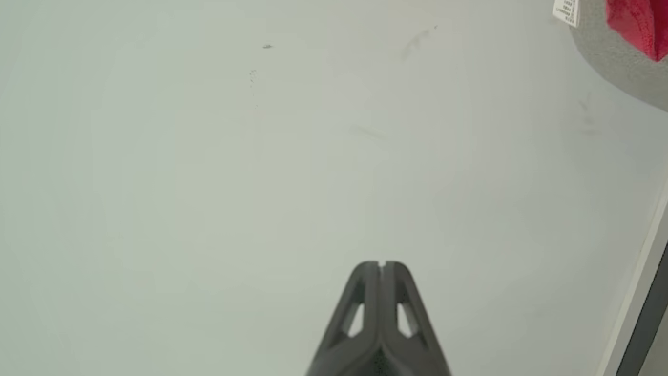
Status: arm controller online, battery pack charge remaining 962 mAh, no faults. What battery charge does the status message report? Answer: 962 mAh
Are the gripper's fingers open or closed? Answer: The gripper's fingers are closed, with their tips together.
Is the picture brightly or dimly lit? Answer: Brightly lit
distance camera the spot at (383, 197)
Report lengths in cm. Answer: 60.6
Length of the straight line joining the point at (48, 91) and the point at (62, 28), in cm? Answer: 7.6
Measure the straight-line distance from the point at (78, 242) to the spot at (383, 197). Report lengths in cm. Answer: 41.2
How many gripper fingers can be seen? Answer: Two gripper fingers can be seen.
